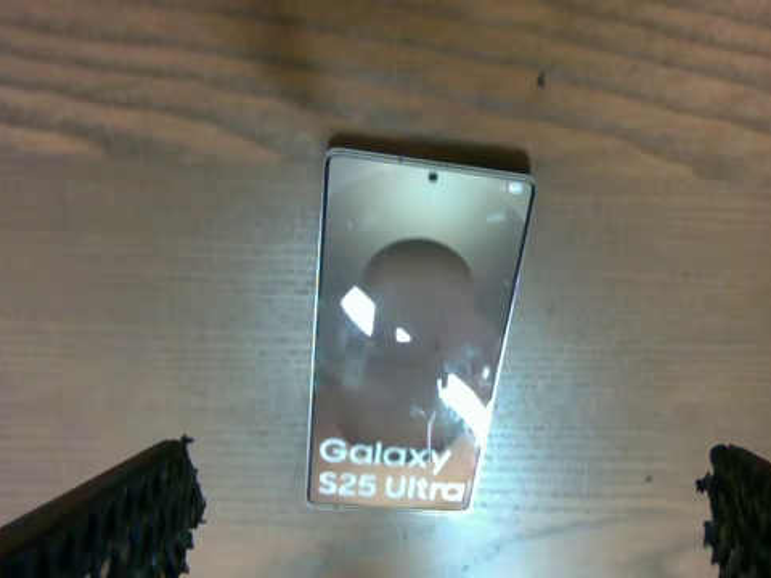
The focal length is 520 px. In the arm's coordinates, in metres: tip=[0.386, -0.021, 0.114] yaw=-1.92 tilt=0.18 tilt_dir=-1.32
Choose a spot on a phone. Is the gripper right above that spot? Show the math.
Phone: pixel (423, 217)
Spot straight below the gripper: (418, 272)
Error right in the image ≈ 0.002 m
Error up in the image ≈ 0.022 m
Image right, in the arm's axes = (cos(yaw), sin(yaw)) = (cos(-1.92), sin(-1.92)) = (-0.342, -0.940)
Image up, in the arm's axes = (-sin(yaw), cos(yaw)) = (0.940, -0.342)
Move = error right × image right + error up × image up = 0.002 × (-0.342, -0.940) + 0.022 × (0.940, -0.342) = (0.020, -0.009) m
Goal = tip + move = (0.386, -0.021) + (0.020, -0.009) = (0.406, -0.030) m
Distance to move = √(0.020² + (-0.009)²) = 0.022 m
Lined up (within 0.02 m)? 0.022 ≥ 0.02, so no
